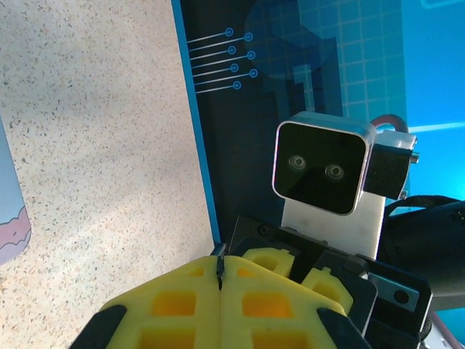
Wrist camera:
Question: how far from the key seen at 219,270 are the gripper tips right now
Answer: 14 millimeters

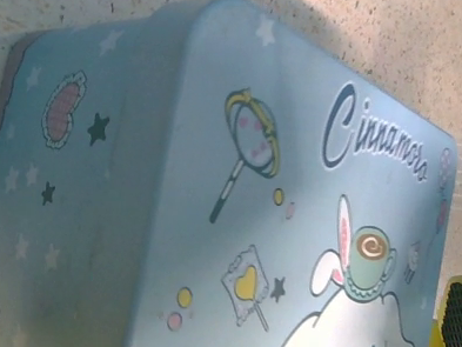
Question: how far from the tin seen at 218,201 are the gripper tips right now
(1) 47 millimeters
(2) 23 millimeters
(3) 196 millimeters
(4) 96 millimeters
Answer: (2) 23 millimeters

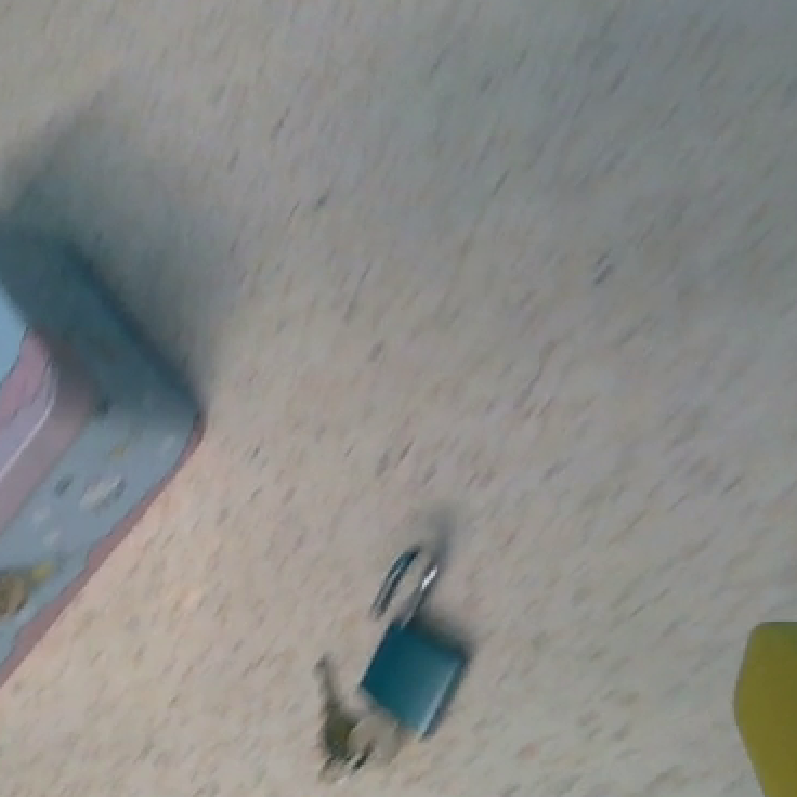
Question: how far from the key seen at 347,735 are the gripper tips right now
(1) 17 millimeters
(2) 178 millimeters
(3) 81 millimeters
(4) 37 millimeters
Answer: (2) 178 millimeters

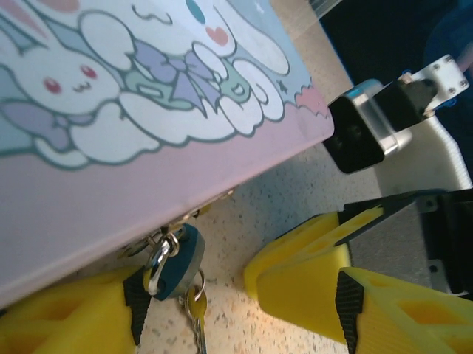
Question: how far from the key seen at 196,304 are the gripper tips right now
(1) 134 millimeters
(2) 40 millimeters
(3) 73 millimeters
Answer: (2) 40 millimeters

